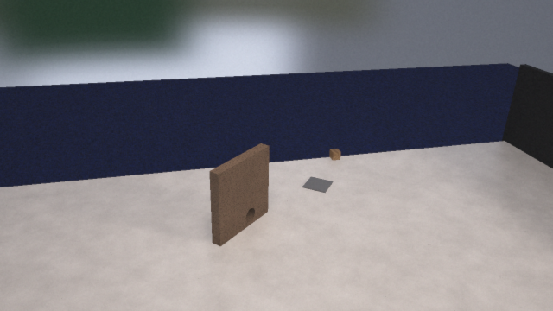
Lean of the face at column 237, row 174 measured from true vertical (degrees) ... 0°
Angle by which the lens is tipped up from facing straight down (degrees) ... 65°
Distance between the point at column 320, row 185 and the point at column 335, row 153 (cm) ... 16.8 centimeters
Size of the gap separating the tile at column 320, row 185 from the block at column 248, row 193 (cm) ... 14.7 centimeters
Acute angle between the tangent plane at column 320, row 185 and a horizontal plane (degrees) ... 1°
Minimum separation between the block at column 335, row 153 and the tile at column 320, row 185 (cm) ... 12.8 centimeters
